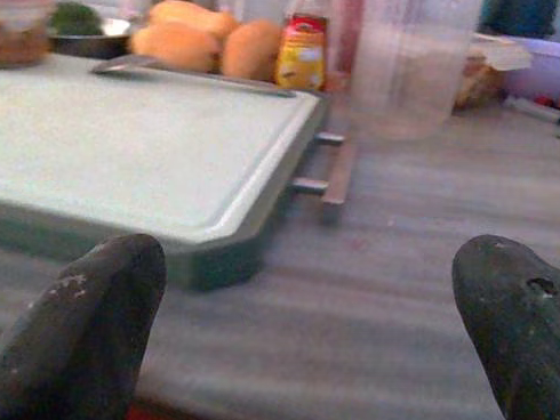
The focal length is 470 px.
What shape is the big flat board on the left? It looks like a rectangle with a cut-off corner.
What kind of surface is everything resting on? Things are resting on a greyish, streaky tabletop or counter.
Tell me how far into the scene the spot at pixel column 548, row 123 sits, measured from the camera. Approximately 480 mm
Check the photo: how much farther is the sauce bottle near column 303, row 41 than the spot at pixel column 349, row 261? Approximately 215 mm
Can you tell how far the spot at pixel column 412, row 160 is from the camera? Approximately 350 mm
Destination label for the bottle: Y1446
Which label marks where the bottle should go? Y1446
Tell me the distance from the viewpoint to the spot at pixel column 410, row 276. Approximately 213 mm
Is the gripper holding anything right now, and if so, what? No, it's holding nothing.
